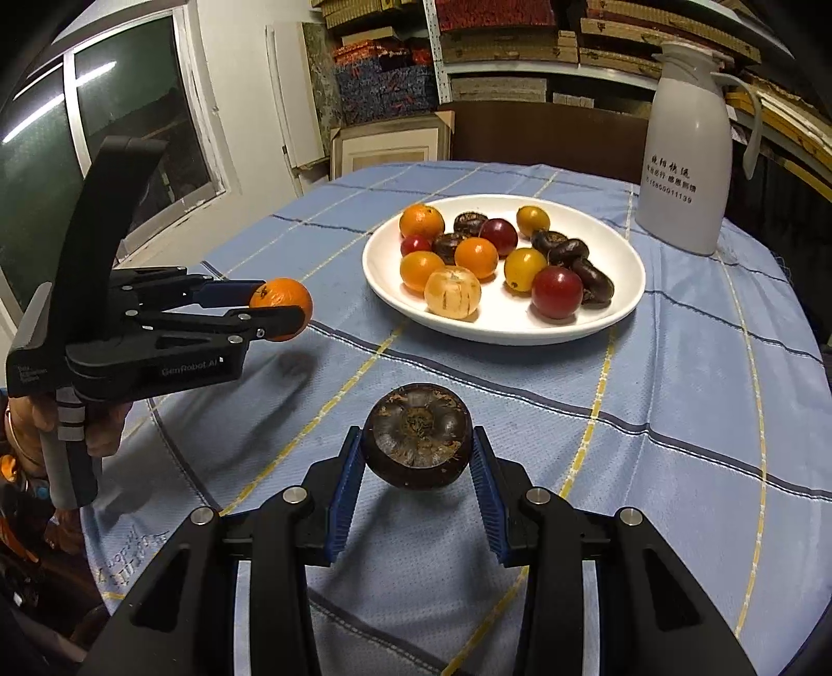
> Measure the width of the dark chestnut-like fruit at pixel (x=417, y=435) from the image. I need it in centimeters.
3.9 cm
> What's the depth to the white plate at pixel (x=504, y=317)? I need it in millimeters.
235 mm
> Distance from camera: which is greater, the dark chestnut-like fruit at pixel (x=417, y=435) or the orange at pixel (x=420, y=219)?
The orange
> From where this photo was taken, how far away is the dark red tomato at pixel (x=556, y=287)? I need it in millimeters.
204 mm
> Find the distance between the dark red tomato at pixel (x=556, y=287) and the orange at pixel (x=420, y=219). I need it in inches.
6.2 in
